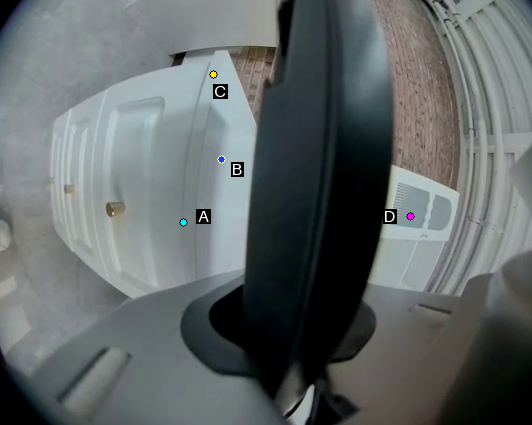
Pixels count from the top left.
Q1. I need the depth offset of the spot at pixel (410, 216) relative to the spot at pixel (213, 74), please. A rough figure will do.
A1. 35 centimetres.

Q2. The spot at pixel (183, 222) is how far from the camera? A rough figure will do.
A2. 15 centimetres.

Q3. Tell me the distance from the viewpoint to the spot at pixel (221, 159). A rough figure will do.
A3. 17 centimetres.

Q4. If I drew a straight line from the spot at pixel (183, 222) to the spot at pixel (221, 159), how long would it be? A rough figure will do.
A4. 9 centimetres.

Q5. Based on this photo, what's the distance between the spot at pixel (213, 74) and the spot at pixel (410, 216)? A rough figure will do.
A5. 80 centimetres.

